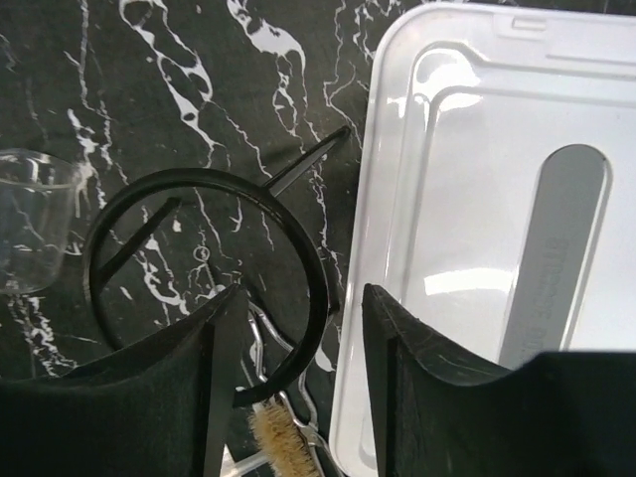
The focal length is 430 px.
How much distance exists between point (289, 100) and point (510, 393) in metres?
0.22

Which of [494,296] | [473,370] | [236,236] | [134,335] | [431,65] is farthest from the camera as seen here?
[134,335]

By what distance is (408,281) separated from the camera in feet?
0.80

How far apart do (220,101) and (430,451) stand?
224mm

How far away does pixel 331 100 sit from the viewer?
9.35 inches

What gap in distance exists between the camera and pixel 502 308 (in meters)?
0.24

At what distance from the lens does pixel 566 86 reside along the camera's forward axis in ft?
0.69

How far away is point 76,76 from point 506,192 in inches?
9.86

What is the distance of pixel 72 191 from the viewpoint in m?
0.27

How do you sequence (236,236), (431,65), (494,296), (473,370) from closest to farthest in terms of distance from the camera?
(473,370) < (431,65) < (494,296) < (236,236)

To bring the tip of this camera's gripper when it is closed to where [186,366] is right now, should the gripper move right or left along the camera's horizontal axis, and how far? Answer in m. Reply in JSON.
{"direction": "left", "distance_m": 0.020}

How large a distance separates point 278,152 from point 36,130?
0.490 feet

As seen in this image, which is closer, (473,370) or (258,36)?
(473,370)

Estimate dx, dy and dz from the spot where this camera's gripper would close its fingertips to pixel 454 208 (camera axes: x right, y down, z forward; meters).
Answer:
(0.079, -0.035, 0.081)

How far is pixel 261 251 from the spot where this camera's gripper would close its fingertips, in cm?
11.8

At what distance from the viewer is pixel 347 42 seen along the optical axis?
0.752 ft

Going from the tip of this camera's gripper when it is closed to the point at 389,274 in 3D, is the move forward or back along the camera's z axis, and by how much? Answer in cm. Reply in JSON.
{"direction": "forward", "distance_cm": 9.5}

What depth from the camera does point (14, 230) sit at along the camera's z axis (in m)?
0.28

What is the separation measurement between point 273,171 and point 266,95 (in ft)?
0.14

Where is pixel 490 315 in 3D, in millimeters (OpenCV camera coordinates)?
(97, 43, 241)

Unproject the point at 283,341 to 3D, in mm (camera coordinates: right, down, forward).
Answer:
(-22, 65, 274)

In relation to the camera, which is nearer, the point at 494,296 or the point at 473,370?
the point at 473,370

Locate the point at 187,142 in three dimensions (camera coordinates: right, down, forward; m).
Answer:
(-0.076, -0.056, 0.252)

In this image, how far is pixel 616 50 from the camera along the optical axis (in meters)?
0.20

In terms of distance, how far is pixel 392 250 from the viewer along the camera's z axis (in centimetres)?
24.1

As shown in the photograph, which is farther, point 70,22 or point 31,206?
point 31,206

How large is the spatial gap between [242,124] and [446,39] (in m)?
0.12
